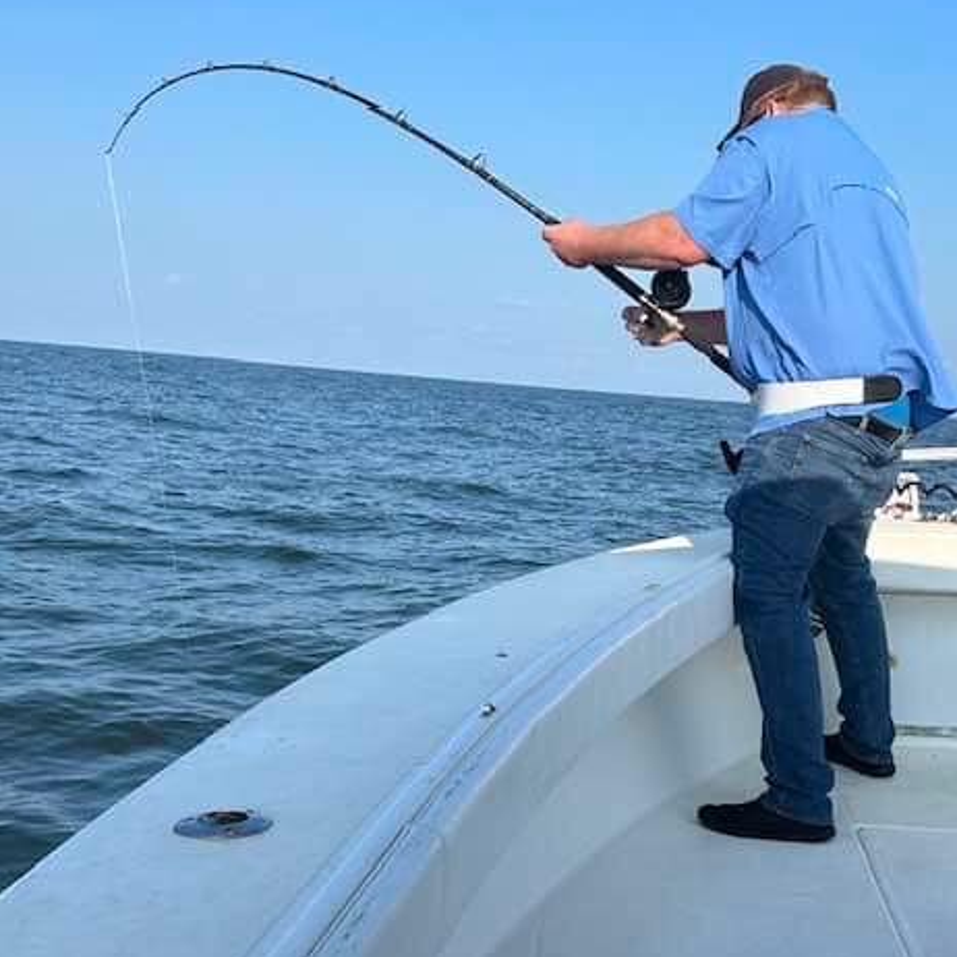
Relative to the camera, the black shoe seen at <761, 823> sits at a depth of 414 cm.
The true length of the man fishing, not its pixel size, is 164 cm.
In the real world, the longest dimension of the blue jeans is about 87 cm.
